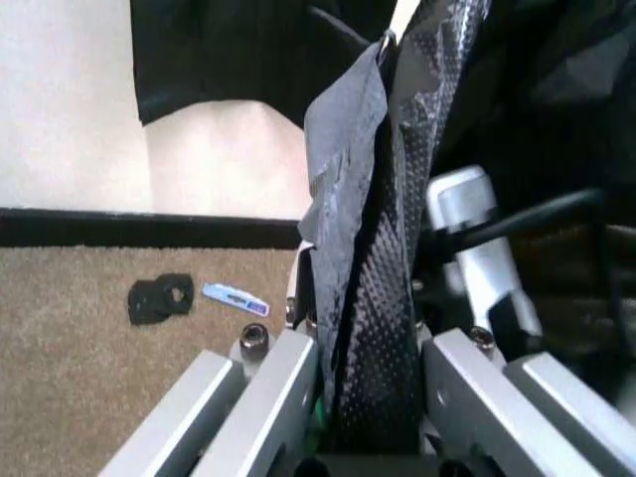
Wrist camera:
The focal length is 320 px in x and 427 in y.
### Work out which of the bag at (362, 247) and the point at (290, 74) is closer to the camera.
bag at (362, 247)

### Between the point at (136, 294) and the point at (325, 333), what's closest to the camera?
point at (325, 333)

### Give me the depth of the point at (321, 359). I need it in inches. Just the number.
3.7

### Say whether the point at (64, 170) is located less than 7 in from the camera that shot this. Answer yes or no.
no

### What's the z-distance of the point at (249, 233) from the camera? I need it in inches. Just the number.
22.5

